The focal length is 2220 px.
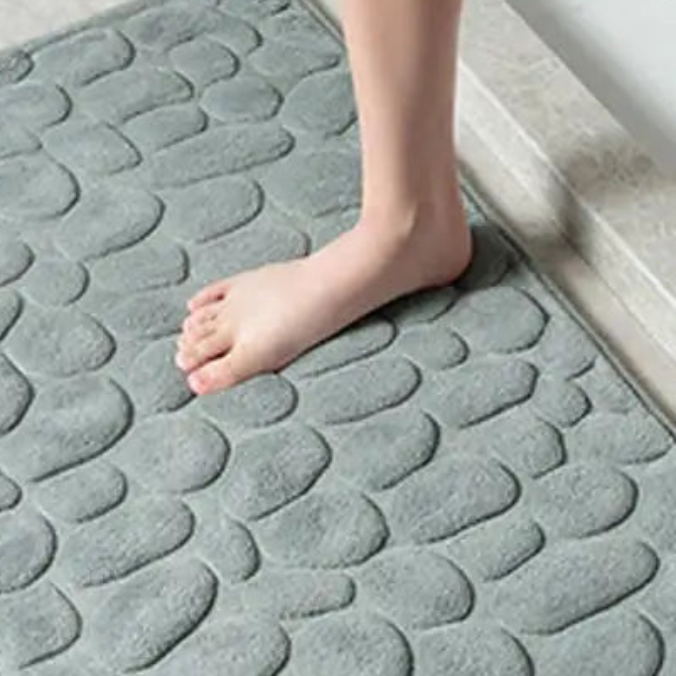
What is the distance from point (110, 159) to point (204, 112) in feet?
0.26

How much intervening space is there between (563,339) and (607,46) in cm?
30

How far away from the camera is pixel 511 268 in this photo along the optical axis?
1461 millimetres

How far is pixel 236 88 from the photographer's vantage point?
5.19ft

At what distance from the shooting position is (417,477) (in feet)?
4.41

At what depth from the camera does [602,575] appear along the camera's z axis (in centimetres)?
129

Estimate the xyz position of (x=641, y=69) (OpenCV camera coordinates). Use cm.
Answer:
(22, -19, 161)

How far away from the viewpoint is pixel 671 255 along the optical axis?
141 cm

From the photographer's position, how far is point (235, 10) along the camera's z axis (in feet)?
5.37

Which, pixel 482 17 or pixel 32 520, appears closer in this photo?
pixel 32 520

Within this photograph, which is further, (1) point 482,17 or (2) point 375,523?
(1) point 482,17

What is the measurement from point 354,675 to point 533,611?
0.37 ft

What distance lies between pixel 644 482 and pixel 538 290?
17 centimetres

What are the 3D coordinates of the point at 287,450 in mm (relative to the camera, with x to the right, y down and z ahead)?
(-31, 69, 1357)

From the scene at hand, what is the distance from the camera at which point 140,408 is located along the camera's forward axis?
4.54 ft

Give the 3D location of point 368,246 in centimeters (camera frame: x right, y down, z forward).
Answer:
(2, -6, 138)

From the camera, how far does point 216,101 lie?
1574mm

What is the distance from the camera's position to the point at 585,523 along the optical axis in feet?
4.33

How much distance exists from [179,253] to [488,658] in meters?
0.37

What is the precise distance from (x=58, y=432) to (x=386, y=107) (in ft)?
0.93
